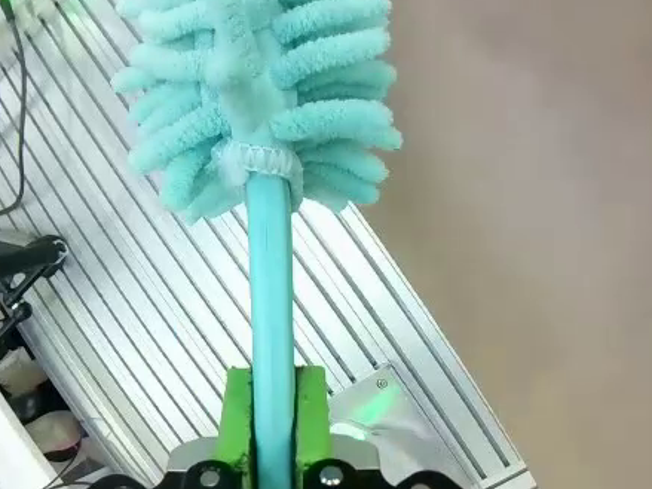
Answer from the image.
shallower of pixel <150, 57> and pixel <40, 119>:
pixel <150, 57>
range to pixel <467, 159>:
0.362 meters
pixel <413, 180> or pixel <226, 76> farther away:
pixel <413, 180>
pixel <412, 66> depth:
0.356 meters
pixel <63, 471> z distance from camera:
0.622 meters
distance between pixel <226, 76> and pixel <150, 57>:
0.026 meters
